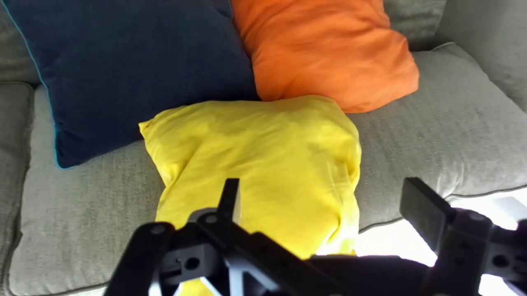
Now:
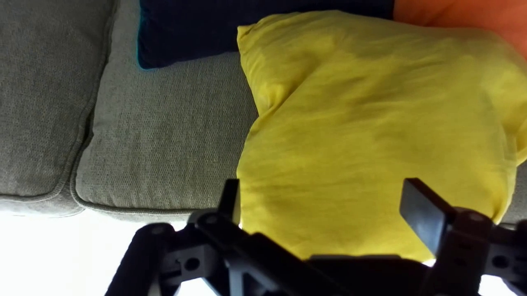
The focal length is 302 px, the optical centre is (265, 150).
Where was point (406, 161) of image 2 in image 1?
[268, 200]
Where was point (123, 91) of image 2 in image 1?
[47, 190]
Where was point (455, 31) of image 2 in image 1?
[291, 103]
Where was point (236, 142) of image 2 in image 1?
[155, 211]
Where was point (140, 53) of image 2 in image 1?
[58, 156]
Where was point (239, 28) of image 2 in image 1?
[140, 124]
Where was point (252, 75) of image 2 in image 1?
[155, 158]
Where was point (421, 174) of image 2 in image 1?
[280, 207]
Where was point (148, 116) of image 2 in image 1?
[73, 207]
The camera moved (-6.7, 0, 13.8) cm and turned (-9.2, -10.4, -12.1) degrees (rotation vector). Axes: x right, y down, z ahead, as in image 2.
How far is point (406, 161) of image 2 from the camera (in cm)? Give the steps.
Same point in image 1: (268, 200)
Lens distortion: small
Without the rotation = (268, 200) rotated by (9.2, 10.4, 12.1) degrees = (317, 157)
Shift in x = 317 − 406 = -89 px
Pixels from centre = 317 − 265 = 52 px
Depth = (focal length × move right − pixels from centre × move ahead) / shift = (302 × (-6.7) − 52 × 13.8) / (-89) = (-2023.4 − 717.6) / (-89) = -2741 / (-89) = 30.8 cm
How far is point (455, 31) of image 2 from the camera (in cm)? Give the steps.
Same point in image 1: (291, 103)
Lens distortion: small
Without the rotation = (291, 103) rotated by (9.2, 10.4, 12.1) degrees = (365, 62)
Shift in x = 365 − 455 = -90 px
Pixels from centre = 365 − 265 = 100 px
Depth = (focal length × move right − pixels from centre × move ahead) / shift = (302 × (-6.7) − 100 × 13.8) / (-90) = (-2023.4 − 1380) / (-90) = -3403.4 / (-90) = 37.8 cm
